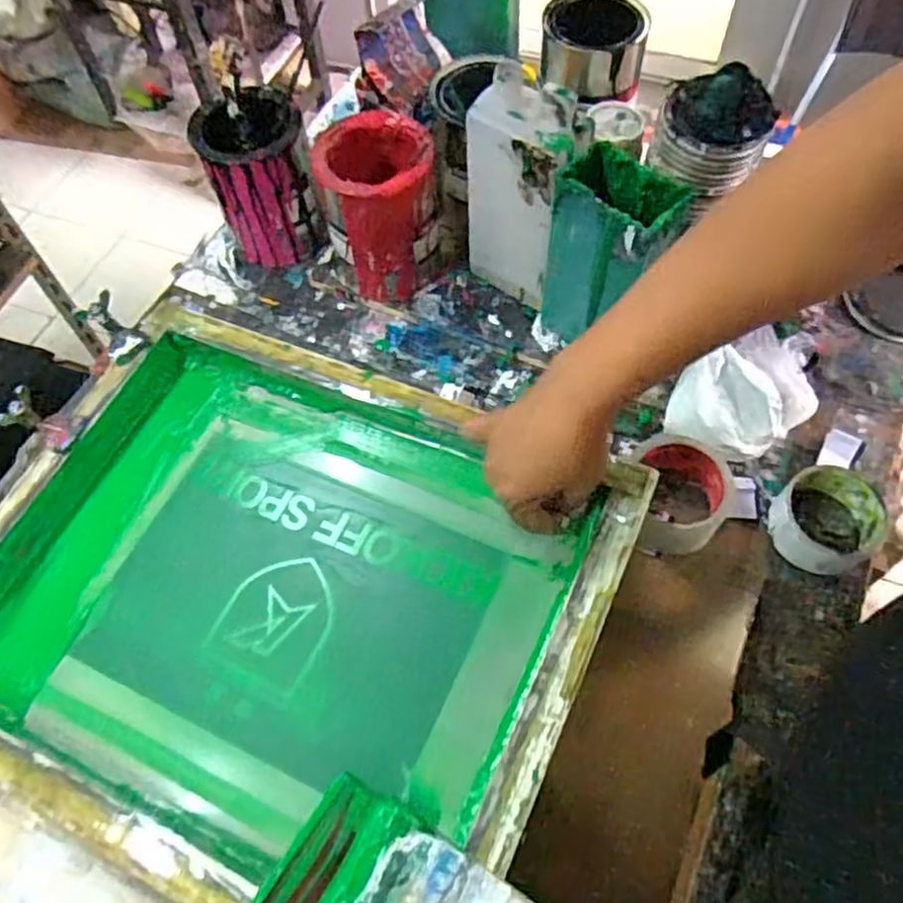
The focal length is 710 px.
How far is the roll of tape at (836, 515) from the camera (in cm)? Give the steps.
Endpoints: (766, 522), (889, 522)
Actual size ≈ 10.5 cm
Apparent size = 889 − 766 = 123 px
Distance from the camera = focal length × actual size ÷ apparent size = 710 × 10.5 ÷ 123 = 60.6 cm
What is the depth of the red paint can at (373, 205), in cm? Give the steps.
Endpoints: (379, 108), (381, 303)
Actual size ≈ 19.0 cm
Apparent size = √((381 − 379)² + (303 − 108)²) = 195 px
Distance from the camera = focal length × actual size ÷ apparent size = 710 × 19.0 ÷ 195 = 69.2 cm
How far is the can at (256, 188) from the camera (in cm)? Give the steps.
Endpoints: (226, 89), (306, 261)
Actual size ≈ 19.6 cm
Apparent size = √((306 − 226)² + (261 − 89)²) = 190 px
Distance from the camera = focal length × actual size ÷ apparent size = 710 × 19.6 ÷ 190 = 73.2 cm
